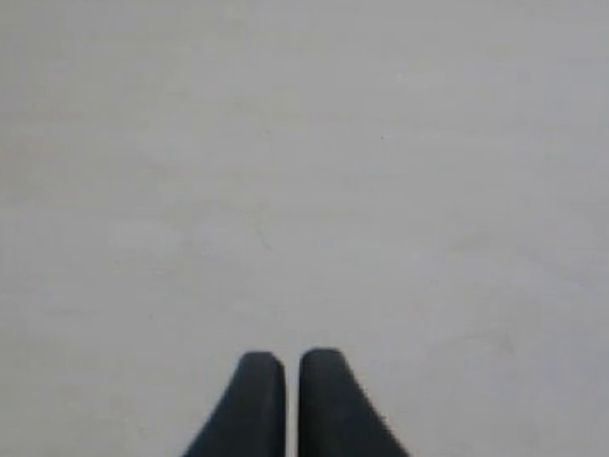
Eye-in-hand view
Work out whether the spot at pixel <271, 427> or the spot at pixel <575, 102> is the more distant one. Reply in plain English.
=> The spot at pixel <575, 102> sits farther back.
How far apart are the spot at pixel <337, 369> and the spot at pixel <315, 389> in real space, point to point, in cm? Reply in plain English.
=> Roughly 0.5 cm in a straight line.
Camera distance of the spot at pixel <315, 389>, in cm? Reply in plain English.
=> I'd say 10.4 cm.
